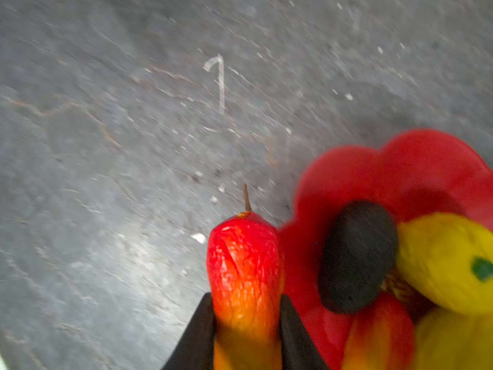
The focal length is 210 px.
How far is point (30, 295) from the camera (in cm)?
20.3
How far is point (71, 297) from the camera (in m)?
0.20
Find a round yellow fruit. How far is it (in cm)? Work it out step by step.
Position in the image: (454, 261)
Edge pixels: (428, 298), (482, 226)
Span in pixels = √((482 − 428)² + (298 − 226)²) = 90 px
True span ≈ 6.0 cm
Distance = focal length × true span ÷ span in pixels = 210 × 6.0 ÷ 90 = 14.0 cm
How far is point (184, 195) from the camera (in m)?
0.22
